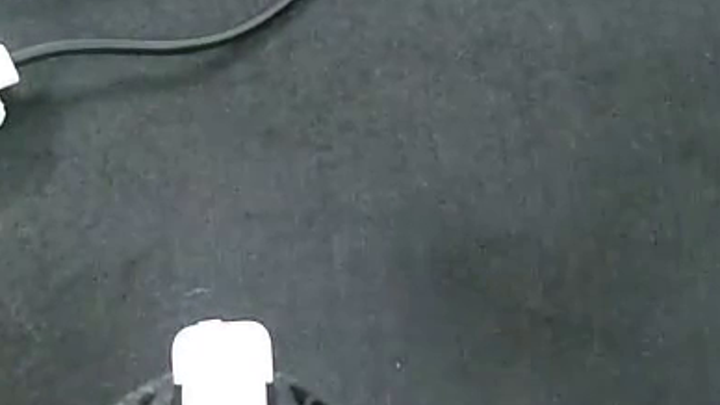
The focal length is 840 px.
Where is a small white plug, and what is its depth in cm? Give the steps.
Position in the image: (221, 357)
Edges: (182, 404), (266, 404)
Size in pixels = 266 − 182 = 84 px
Physical size ≈ 1.2 cm
Distance = focal length × physical size ÷ size in pixels = 840 × 1.2 ÷ 84 = 12.0 cm
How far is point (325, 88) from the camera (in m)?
0.237
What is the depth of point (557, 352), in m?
0.231
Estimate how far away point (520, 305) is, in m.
0.232
